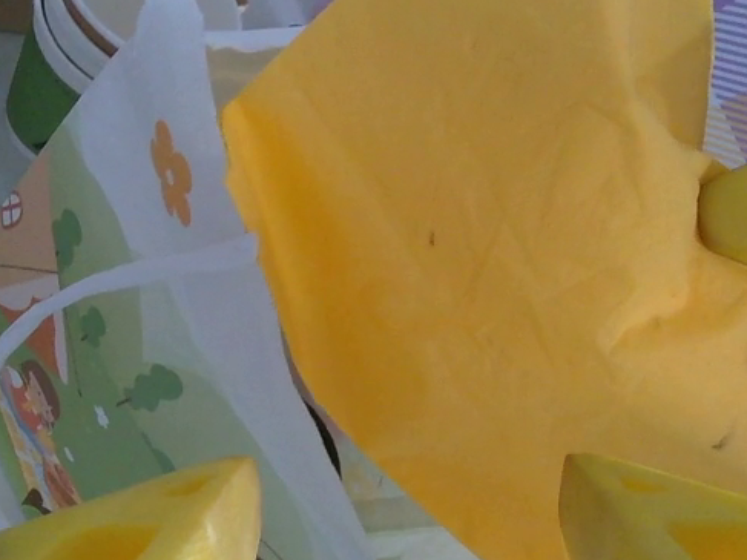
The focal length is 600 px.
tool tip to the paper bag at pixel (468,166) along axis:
0.060 metres
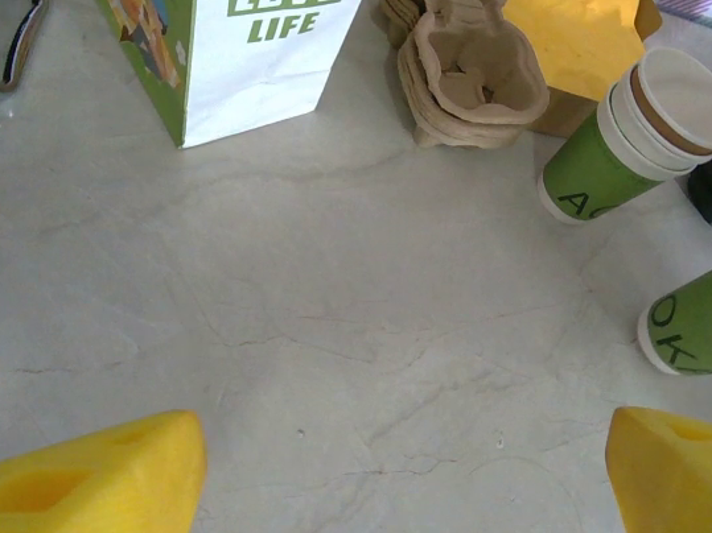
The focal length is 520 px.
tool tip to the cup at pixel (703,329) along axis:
0.226 metres
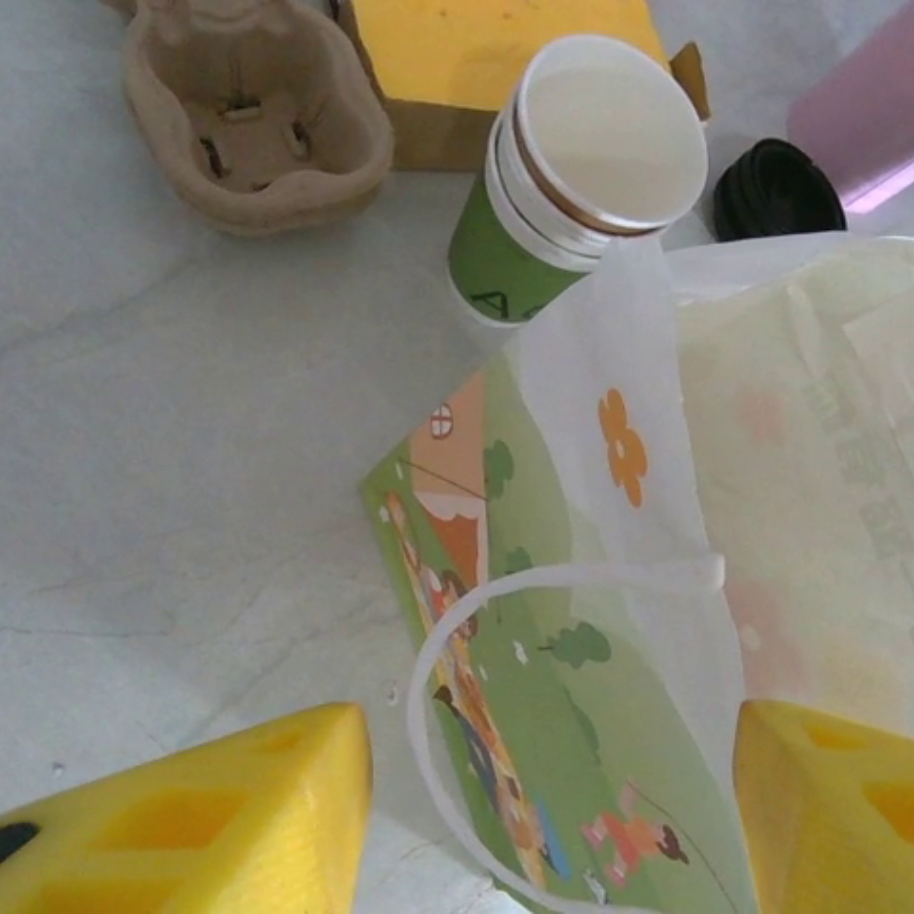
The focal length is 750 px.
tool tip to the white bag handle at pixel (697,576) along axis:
0.047 metres
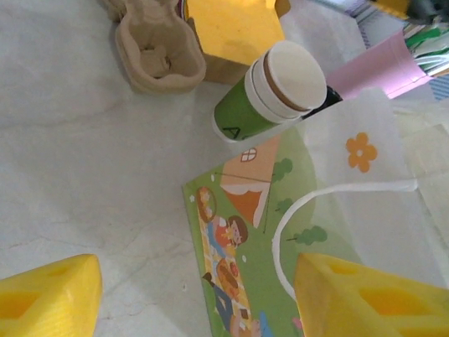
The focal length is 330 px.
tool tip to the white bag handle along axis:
0.083 metres
